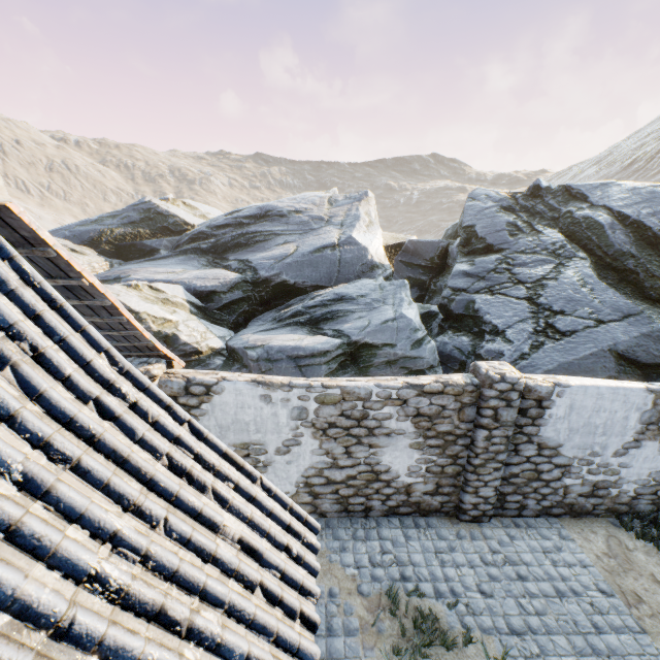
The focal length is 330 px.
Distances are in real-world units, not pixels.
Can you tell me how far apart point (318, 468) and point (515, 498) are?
401 cm

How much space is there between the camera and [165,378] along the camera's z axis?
563cm

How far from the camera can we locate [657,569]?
580 cm

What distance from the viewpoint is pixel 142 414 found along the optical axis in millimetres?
2342

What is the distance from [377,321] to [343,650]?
24.0 ft

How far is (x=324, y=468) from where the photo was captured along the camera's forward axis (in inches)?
246

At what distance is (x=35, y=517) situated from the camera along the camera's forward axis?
152 cm

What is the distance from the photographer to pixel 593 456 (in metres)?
6.31

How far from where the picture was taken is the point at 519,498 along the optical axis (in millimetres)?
6598

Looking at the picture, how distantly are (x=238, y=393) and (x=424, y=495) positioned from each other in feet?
13.7

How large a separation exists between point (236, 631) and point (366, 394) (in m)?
4.10

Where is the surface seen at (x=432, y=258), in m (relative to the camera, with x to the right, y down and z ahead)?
(5.05, -3.53, 16.25)

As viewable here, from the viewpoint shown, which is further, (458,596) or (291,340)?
(291,340)

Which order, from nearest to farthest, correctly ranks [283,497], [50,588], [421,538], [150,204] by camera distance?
[50,588], [283,497], [421,538], [150,204]

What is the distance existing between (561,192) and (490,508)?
43.8 feet

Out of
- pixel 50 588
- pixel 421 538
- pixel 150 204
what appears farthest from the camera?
pixel 150 204

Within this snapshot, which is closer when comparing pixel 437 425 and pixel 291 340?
pixel 437 425

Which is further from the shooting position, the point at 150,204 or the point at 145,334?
the point at 150,204

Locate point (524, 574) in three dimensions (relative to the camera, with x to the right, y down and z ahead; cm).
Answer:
(333, 420, 566)

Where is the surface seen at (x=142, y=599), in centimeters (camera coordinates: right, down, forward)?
(-93, 134, 164)

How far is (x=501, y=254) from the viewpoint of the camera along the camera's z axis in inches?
482

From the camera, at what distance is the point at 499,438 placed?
5965 millimetres

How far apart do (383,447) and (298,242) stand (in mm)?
11815
